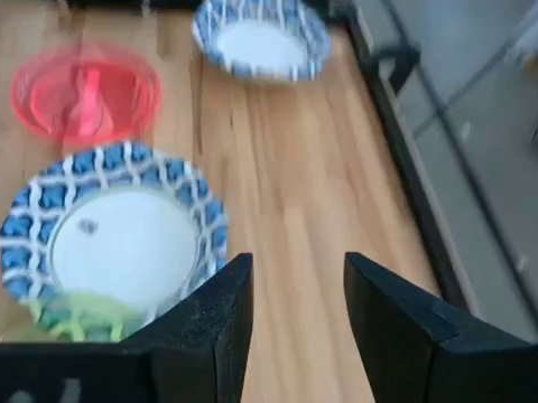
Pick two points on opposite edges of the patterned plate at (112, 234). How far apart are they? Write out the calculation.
Actual size ≈ 17.6 cm
Edges: (16, 301), (201, 175)
Size in the image = √((201 − 16)² + (301 − 175)²) = 224 px
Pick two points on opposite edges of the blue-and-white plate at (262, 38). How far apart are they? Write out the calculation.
Actual size ≈ 17.9 cm
Edges: (196, 40), (330, 40)
Size in the image = 330 − 196 = 134 px
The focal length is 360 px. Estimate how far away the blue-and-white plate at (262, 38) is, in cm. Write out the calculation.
Distance = focal length × actual size / size in the image = 360 × 17.9 / 134 = 48.1 cm
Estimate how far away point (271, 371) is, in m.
0.314
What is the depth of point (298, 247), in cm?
37.9
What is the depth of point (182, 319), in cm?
6.5
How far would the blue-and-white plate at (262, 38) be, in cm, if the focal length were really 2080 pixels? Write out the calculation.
Distance = focal length × actual size / size in the image = 2080 × 17.9 / 134 = 277.9 cm
